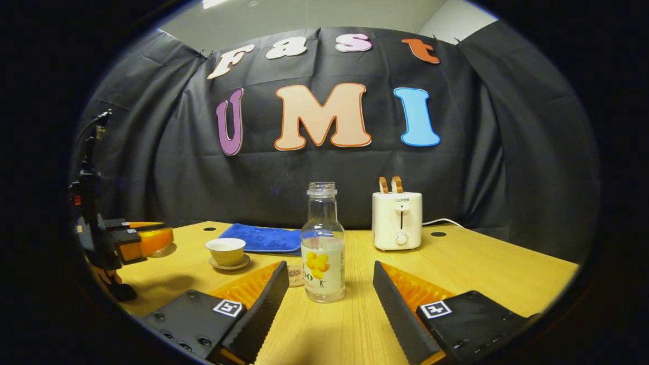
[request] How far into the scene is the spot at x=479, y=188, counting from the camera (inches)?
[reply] That's 21 in.
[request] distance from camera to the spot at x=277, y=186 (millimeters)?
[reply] 704 mm.
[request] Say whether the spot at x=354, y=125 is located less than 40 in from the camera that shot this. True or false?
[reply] true
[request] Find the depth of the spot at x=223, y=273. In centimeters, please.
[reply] The camera is 28 cm from the spot at x=223, y=273.
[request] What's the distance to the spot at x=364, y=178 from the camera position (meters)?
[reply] I'd estimate 0.65 m.
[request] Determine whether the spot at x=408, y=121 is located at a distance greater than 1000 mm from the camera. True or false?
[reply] false
